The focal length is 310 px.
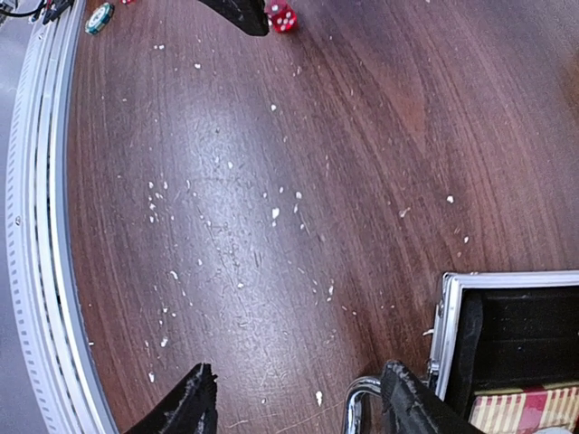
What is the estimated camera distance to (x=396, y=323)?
0.461 ft

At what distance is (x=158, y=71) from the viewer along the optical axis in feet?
0.662

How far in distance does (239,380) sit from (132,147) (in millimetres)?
173

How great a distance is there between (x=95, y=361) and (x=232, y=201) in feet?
0.594

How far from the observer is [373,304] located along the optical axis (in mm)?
145

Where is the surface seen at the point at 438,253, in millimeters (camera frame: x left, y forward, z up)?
(-71, 139, -19)

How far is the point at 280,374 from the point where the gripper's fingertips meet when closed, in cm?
7.1

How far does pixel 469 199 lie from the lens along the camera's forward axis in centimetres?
13.7

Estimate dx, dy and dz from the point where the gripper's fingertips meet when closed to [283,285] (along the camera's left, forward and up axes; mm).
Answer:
(7, 66, 18)

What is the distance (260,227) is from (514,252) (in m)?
0.136

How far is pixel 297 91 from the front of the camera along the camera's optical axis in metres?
0.168

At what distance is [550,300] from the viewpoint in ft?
0.366

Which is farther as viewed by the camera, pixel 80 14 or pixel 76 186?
pixel 80 14

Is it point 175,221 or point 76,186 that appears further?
point 76,186

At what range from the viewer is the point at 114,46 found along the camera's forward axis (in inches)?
8.89

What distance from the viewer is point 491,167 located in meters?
0.134

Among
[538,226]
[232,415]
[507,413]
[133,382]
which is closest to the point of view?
[507,413]

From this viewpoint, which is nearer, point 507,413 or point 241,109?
point 507,413

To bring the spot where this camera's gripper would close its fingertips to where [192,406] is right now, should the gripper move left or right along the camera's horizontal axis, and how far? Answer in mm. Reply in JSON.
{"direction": "left", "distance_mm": 30}

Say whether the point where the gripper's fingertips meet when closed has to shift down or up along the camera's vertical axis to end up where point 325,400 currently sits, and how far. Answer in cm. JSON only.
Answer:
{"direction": "down", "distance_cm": 4.6}

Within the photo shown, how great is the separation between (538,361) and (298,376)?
0.128 metres

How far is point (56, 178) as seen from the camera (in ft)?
0.745

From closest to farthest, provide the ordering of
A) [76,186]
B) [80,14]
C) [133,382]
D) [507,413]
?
[507,413] < [133,382] < [76,186] < [80,14]

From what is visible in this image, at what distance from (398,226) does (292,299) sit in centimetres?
6.6

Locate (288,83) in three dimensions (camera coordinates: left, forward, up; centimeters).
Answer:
(0.3, 17.0, 7.7)

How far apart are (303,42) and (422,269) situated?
0.489 feet

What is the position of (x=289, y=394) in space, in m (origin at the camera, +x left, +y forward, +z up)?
(0.003, 0.151, -0.100)
